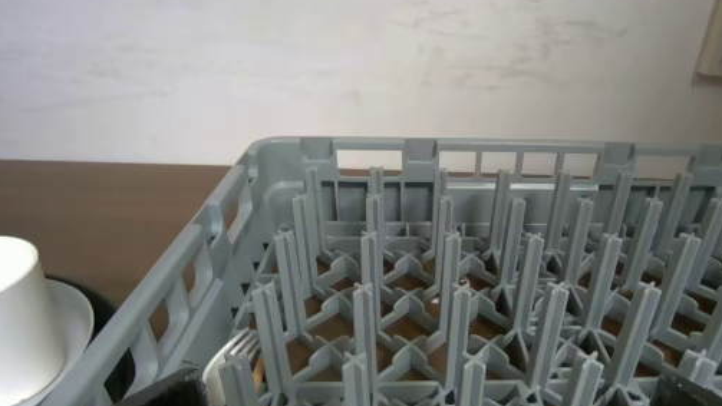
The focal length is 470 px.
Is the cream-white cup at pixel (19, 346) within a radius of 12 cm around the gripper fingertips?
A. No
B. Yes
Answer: A
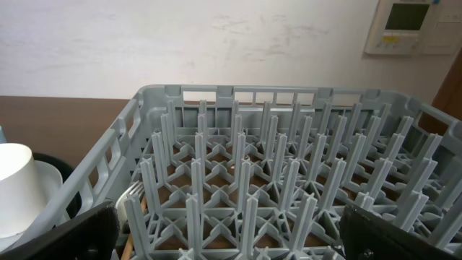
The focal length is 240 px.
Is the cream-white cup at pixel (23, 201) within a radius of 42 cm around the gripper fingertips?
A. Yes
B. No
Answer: A
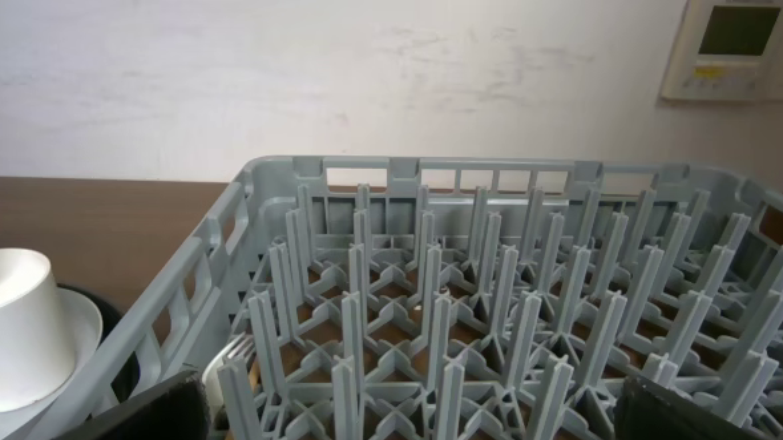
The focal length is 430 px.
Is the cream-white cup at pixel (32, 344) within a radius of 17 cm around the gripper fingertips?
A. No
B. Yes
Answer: A
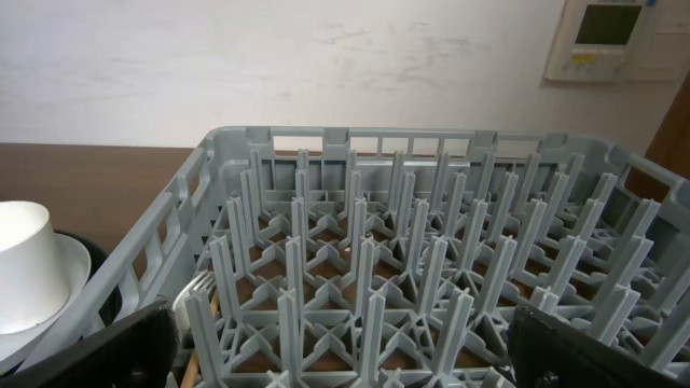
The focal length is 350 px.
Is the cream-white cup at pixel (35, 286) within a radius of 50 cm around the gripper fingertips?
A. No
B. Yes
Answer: B
